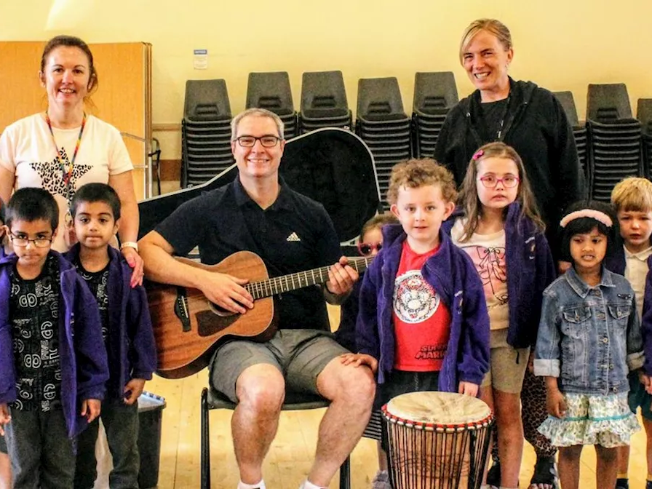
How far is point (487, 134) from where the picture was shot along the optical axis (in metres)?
3.07

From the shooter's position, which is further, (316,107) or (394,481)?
(316,107)

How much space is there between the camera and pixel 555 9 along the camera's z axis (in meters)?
8.31

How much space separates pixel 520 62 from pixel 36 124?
6.39 metres

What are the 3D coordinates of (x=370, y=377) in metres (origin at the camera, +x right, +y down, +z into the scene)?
(0.14, 0.41, 2.63)

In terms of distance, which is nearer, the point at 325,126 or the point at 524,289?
the point at 524,289

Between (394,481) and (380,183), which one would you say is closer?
(394,481)

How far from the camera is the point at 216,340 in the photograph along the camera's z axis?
2794 millimetres

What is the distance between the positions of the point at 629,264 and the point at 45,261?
6.05ft

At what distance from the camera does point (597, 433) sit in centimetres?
260

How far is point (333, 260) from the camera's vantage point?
2914 millimetres

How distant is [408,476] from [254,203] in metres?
1.06

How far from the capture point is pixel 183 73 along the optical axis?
26.3ft

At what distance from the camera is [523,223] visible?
2702mm

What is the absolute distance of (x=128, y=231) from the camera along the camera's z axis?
2796 millimetres

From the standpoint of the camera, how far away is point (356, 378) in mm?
2610

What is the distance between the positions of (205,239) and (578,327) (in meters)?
1.26

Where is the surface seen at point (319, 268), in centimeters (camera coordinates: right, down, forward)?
(-2, 8, 280)

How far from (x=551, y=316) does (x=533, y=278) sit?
146 millimetres

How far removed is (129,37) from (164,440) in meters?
5.25

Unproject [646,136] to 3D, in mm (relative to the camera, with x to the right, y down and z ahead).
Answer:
(2972, -1002, 7911)
